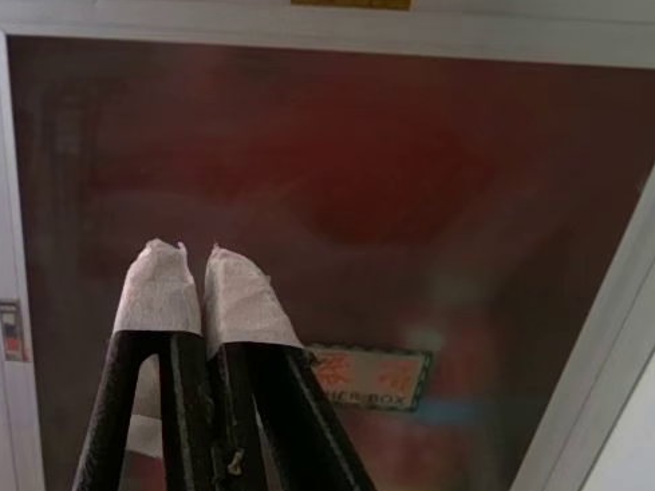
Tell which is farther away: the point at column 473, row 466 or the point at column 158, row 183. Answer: the point at column 473, row 466
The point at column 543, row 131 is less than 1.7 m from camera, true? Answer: yes
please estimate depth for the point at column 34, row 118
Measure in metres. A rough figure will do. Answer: about 0.76 m
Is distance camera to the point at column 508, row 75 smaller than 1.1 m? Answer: yes
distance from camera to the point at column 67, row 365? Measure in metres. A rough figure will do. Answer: about 0.93 m
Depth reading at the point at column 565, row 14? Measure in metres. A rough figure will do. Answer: about 0.74 m
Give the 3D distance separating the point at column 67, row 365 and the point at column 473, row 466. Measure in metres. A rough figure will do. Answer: about 0.48 m
